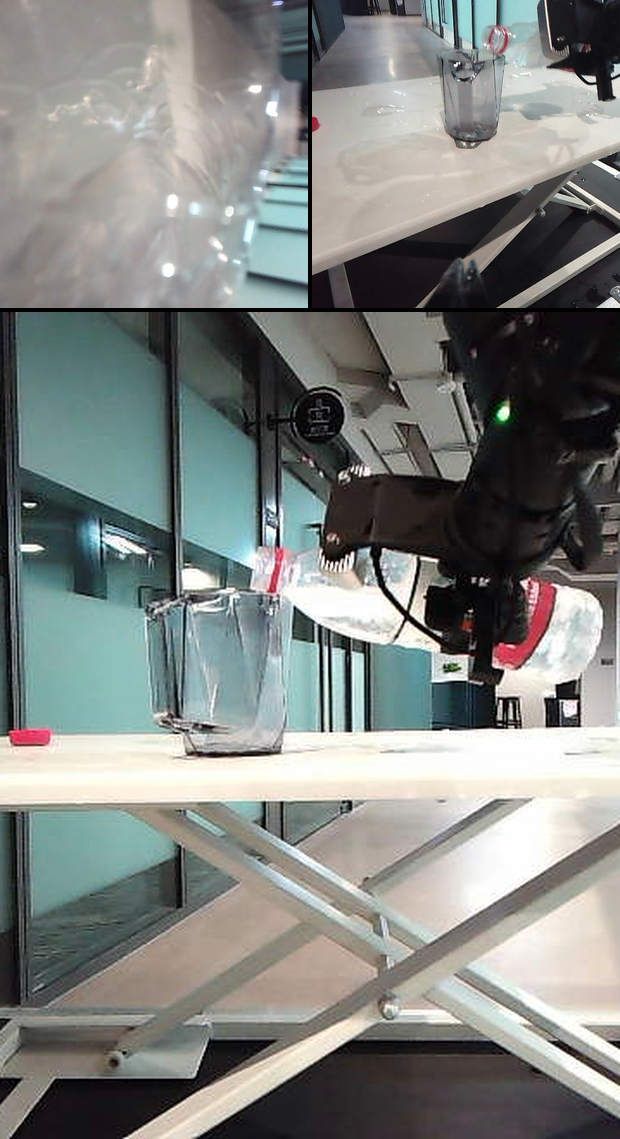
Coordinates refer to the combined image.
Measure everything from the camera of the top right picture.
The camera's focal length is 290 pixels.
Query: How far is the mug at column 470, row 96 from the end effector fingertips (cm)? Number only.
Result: 26.2
